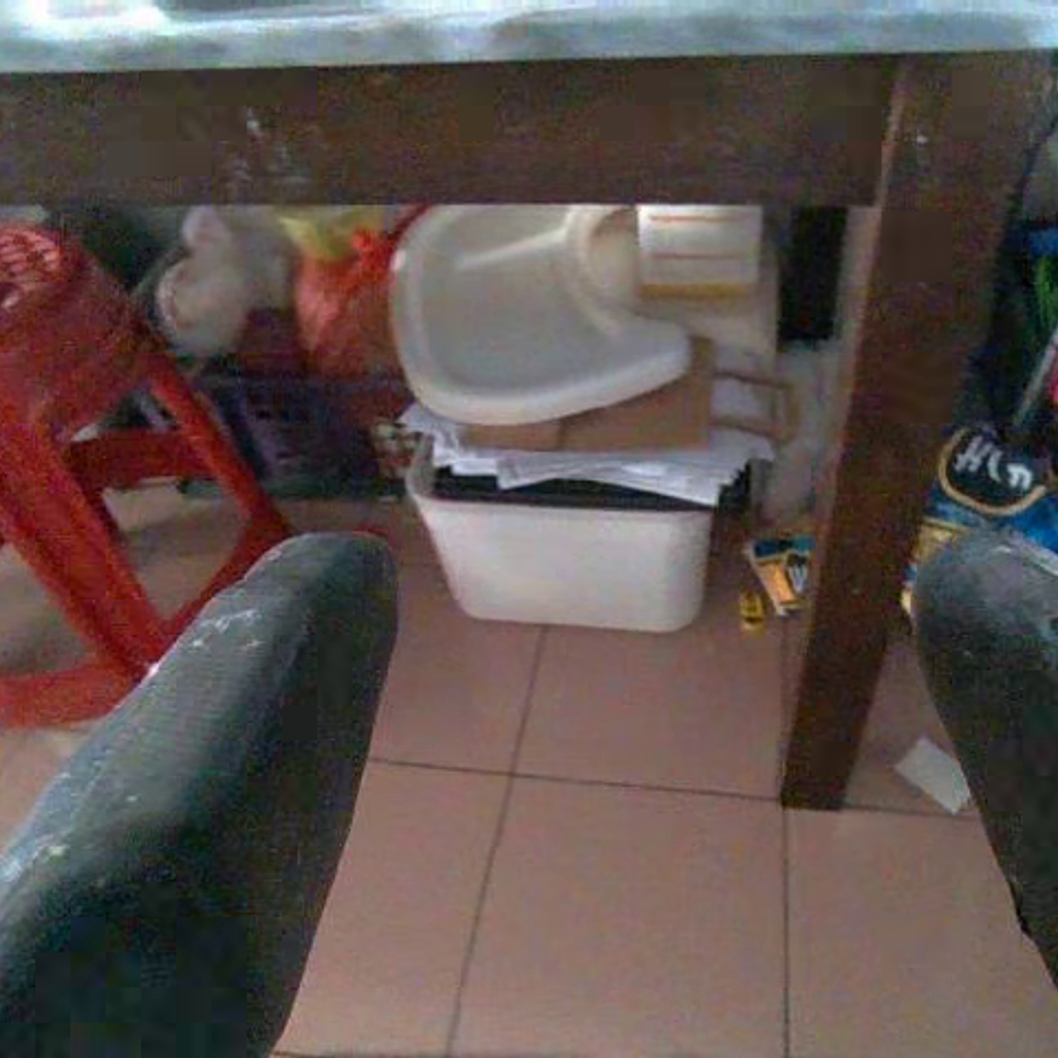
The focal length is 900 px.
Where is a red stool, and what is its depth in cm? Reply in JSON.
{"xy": [18, 342], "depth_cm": 72.9}
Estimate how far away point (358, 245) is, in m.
1.04
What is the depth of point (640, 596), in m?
0.98
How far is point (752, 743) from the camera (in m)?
0.93
